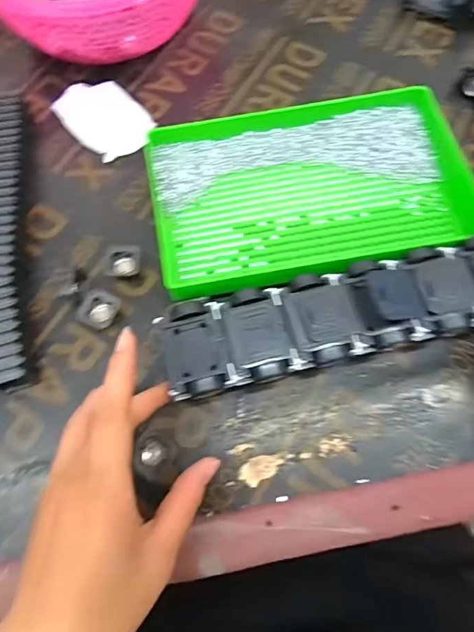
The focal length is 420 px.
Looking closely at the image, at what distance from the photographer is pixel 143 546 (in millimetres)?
215

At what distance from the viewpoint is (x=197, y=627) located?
38.7cm

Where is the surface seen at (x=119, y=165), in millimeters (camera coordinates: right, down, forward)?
(-110, -140, 376)

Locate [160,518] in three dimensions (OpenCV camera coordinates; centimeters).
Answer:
(-4.2, 10.8, 23.3)

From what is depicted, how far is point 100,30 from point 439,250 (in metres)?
0.333

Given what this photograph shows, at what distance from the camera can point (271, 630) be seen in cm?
39.6

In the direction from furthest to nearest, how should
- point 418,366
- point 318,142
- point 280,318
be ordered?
point 318,142 > point 418,366 > point 280,318

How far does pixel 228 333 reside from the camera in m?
0.286

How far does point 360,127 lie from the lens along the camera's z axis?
0.369 metres

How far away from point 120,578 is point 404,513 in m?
0.181

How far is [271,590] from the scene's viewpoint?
0.411 m

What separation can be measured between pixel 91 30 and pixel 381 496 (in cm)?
42.7

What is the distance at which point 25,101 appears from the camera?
38.7cm

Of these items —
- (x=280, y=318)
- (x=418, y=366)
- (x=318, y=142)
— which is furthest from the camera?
(x=318, y=142)

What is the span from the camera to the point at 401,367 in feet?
1.086

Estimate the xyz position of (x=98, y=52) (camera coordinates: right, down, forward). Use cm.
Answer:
(-13.2, -25.3, 37.8)

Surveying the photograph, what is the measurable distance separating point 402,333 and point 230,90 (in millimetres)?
286

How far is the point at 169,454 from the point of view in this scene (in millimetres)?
286

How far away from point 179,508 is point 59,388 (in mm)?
135

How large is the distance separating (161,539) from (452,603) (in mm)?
278

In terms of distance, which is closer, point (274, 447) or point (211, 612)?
point (274, 447)

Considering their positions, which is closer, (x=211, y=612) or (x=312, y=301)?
(x=312, y=301)

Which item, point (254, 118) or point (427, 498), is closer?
point (427, 498)
